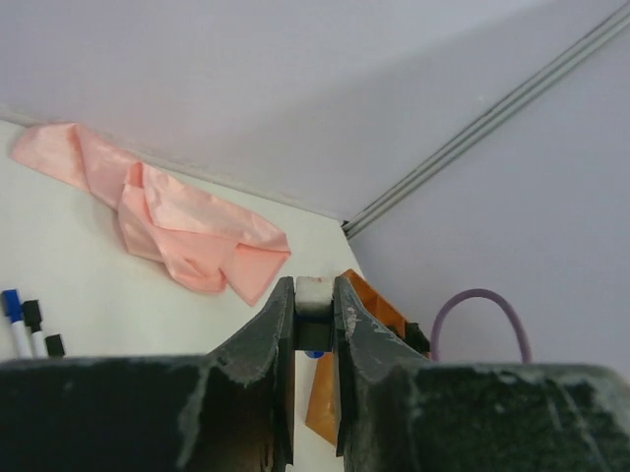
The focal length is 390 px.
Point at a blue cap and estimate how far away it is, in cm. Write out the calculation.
Pixel: (12, 305)
Opposite edges: (8, 290), (15, 321)
Size in pixels = √((15 − 8)² + (321 − 290)²) = 32 px
True size ≈ 3.1 cm
Distance = focal length × true size ÷ size in pixels = 390 × 3.1 ÷ 32 = 37.8 cm
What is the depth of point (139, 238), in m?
0.494
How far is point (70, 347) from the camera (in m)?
0.387
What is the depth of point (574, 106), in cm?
77.0
